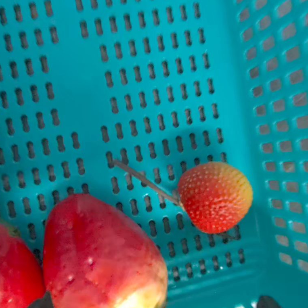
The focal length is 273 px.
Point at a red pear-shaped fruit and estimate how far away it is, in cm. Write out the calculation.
Position in the image: (103, 269)
Edges: (44, 285), (160, 253)
Span in the image = sqrt((160 - 44)**2 + (285 - 253)**2) = 120 px
Real span ~ 5.8 cm
Distance = focal length * real span / span in the image = 273 * 5.8 / 120 = 13.2 cm
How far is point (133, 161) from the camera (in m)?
0.17
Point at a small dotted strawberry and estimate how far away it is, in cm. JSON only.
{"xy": [215, 196], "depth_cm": 14.1}
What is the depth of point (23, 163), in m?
0.16
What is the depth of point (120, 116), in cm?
16.7
